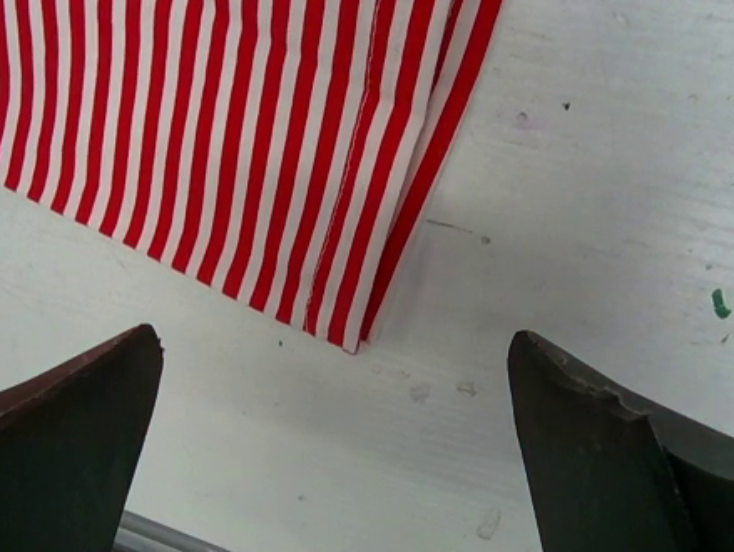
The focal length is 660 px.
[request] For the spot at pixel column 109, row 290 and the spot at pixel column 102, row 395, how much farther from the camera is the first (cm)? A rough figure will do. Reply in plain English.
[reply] The gap is 11 cm.
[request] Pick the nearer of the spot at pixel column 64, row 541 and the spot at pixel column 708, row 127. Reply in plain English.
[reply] The closer one is the spot at pixel column 64, row 541.
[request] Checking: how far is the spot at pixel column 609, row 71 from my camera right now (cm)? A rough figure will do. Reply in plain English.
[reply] Estimated at 16 cm.
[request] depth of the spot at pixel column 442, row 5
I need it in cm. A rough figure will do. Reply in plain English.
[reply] 16 cm.
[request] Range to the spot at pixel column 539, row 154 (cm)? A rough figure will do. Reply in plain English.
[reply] Its depth is about 17 cm.
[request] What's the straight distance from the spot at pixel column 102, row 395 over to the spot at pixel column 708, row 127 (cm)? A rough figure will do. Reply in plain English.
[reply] That's roughly 14 cm.
